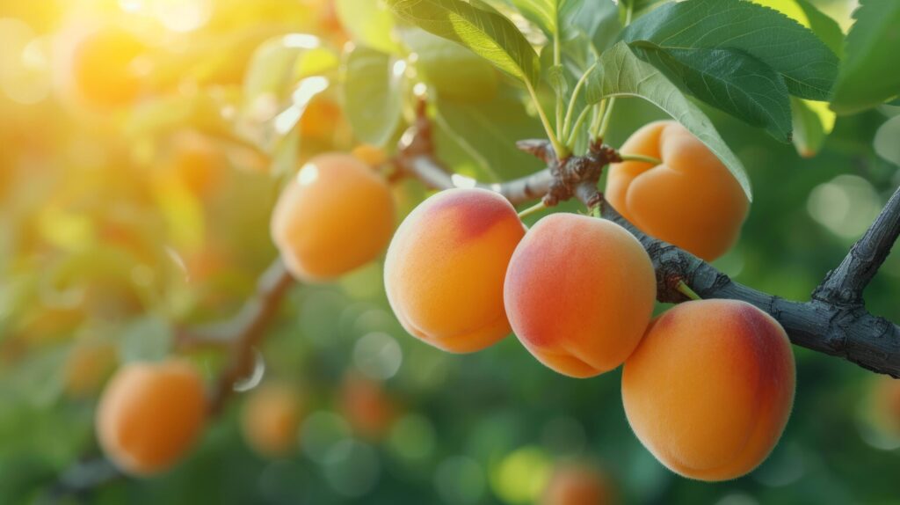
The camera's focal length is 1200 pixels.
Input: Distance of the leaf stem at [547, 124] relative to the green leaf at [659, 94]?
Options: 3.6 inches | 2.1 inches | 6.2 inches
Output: 2.1 inches
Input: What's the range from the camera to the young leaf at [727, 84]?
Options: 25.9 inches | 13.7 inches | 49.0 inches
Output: 13.7 inches
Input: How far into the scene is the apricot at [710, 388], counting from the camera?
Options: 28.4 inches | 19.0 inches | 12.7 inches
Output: 12.7 inches
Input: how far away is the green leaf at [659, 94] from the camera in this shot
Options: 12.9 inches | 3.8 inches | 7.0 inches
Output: 12.9 inches
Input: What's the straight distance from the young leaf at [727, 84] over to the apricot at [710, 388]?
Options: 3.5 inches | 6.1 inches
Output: 3.5 inches
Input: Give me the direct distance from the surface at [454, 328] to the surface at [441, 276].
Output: 0.6 inches.
